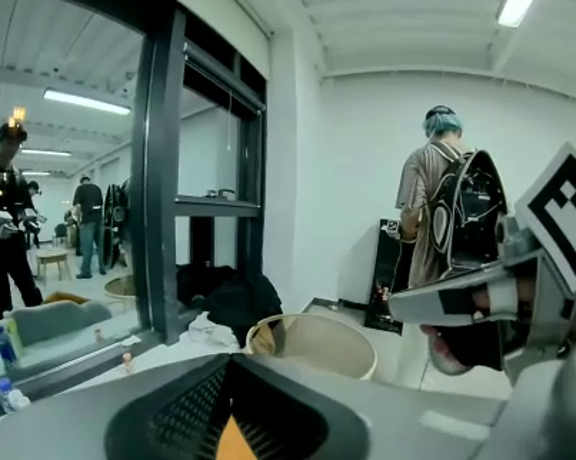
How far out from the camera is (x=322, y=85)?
2450mm

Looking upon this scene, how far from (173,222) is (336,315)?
204.6cm

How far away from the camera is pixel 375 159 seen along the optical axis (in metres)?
2.371

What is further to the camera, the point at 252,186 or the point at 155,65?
the point at 252,186

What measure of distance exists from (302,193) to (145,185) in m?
1.150

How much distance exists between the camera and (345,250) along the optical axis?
2518 millimetres

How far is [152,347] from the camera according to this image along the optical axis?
779 millimetres

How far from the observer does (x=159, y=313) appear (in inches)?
32.57

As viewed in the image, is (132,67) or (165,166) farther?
(132,67)

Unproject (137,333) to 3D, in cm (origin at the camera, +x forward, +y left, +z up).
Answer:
(78.1, 69.2, -49.0)

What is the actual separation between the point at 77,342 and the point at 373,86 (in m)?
3.400

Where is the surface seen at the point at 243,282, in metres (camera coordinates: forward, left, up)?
(1.245, 0.259, -0.313)

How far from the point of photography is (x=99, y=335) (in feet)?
2.298

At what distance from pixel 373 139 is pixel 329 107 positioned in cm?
63.0

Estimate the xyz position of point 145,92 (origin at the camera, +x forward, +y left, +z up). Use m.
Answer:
(0.804, 0.638, 0.691)

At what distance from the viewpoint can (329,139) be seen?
8.191 feet

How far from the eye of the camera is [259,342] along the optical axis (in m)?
1.058

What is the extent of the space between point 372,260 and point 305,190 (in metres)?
1.235

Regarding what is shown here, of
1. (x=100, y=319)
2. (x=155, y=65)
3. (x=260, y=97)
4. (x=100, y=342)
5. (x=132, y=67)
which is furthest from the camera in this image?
(x=132, y=67)

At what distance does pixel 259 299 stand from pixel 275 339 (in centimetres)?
28.3

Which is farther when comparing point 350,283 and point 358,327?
point 350,283

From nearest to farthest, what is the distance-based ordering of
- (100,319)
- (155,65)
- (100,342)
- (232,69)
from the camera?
(100,342) < (155,65) < (100,319) < (232,69)

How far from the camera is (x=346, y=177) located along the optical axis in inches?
97.31
